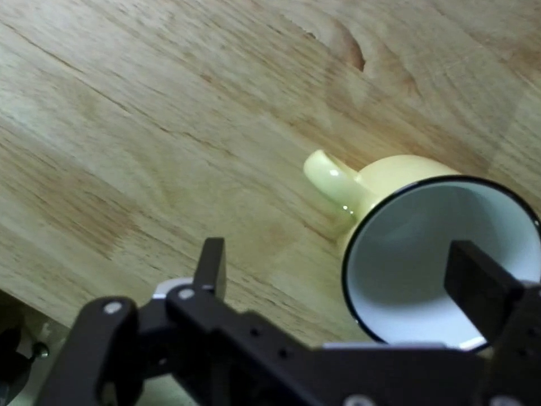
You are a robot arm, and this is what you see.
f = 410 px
Question: Judging by depth only, is point <357, 365> nearer to the viewer than point <363, 163>?
Answer: Yes

Question: If you stretched a string from point <357, 365> straight to point <262, 186>, how long would it be, in m?
Answer: 0.196 m

Question: what depth is point <345, 56> at
(Unit: m)
Answer: 0.252 m

Question: From this vantage point, how far off is point <453, 42>, in m?
Answer: 0.247 m

Question: Depth ordering question: point <300, 266> in front of point <466, 79> relative to the camera?
Answer: No

